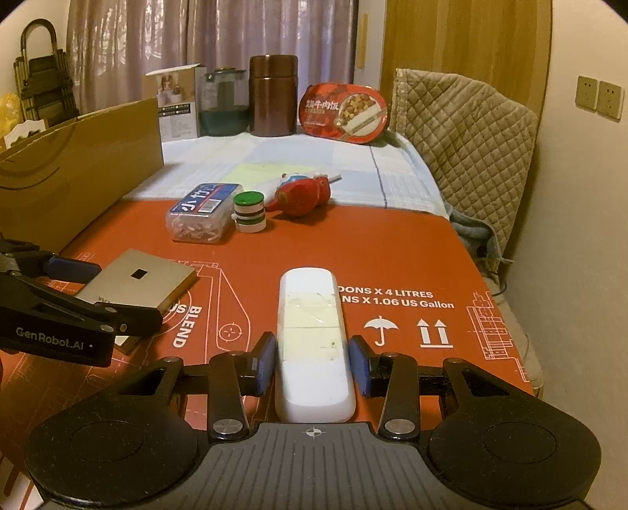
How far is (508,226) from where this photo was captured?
69.6 centimetres

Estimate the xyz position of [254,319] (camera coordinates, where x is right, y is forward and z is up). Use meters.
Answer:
(-0.039, 0.188, -0.033)

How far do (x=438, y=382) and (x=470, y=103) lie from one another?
2.388 ft

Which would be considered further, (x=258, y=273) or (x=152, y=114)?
(x=152, y=114)

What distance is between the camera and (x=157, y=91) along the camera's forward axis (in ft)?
1.678

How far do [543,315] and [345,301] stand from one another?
732 millimetres

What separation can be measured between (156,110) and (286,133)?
0.304 metres

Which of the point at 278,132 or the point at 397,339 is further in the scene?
the point at 278,132

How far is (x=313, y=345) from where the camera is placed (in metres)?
0.136

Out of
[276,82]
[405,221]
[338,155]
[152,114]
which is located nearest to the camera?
[405,221]

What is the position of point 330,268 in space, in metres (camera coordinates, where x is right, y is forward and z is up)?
(0.014, 0.235, 0.001)

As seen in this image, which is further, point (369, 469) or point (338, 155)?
point (338, 155)

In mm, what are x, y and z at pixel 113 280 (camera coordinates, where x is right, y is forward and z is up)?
(-161, 196, -9)

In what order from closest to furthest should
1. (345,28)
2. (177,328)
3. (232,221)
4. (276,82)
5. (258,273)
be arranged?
(177,328), (258,273), (232,221), (276,82), (345,28)

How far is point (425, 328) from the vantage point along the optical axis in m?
0.186

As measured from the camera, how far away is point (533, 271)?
671 millimetres

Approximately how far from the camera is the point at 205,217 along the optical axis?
0.247 meters

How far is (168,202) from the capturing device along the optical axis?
1.090ft

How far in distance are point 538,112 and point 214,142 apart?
0.884 meters

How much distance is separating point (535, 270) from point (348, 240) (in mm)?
715

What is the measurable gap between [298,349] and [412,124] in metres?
0.645

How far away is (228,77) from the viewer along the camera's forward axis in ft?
1.746

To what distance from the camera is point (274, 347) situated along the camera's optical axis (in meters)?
0.129
